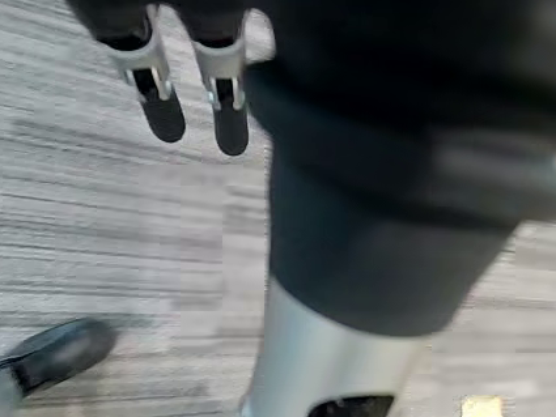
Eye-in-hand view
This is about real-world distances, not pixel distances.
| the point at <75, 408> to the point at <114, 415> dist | 52 mm |
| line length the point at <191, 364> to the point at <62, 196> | 296 mm |
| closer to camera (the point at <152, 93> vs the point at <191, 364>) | the point at <152, 93> |
